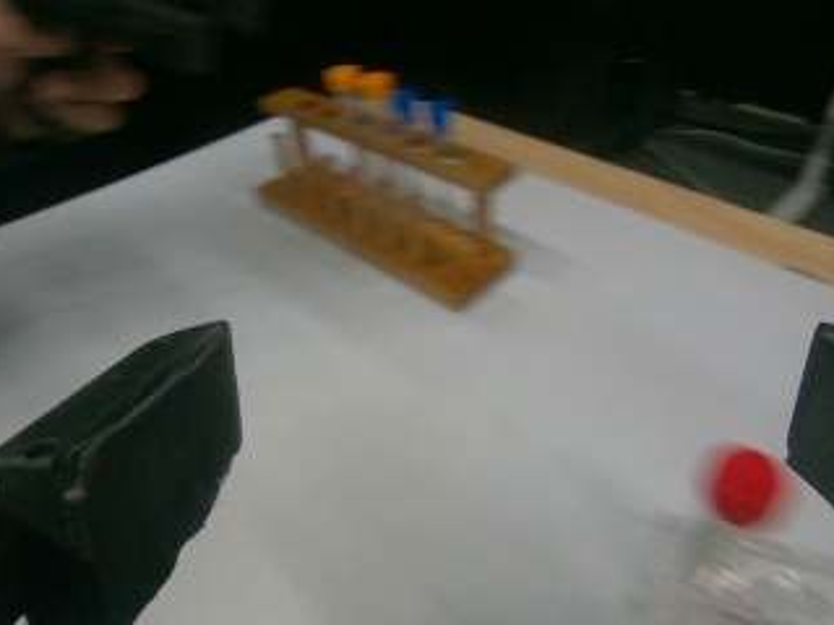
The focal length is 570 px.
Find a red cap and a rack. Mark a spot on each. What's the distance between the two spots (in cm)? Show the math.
Red cap: pixel (741, 483), depth ~ 15.2 cm
Rack: pixel (387, 196), depth ~ 39.5 cm
Offset in the image plane ~ 17.8 cm
Depth offset = 39.5 - 15.2 = 24.3 cm
Total distance = sqrt(offset in the image plane**2 + depth offset**2) = sqrt(17.8**2 + 24.3**2) = 30.1 cm
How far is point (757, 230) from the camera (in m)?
0.489
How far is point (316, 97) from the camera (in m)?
0.467
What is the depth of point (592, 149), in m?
1.739
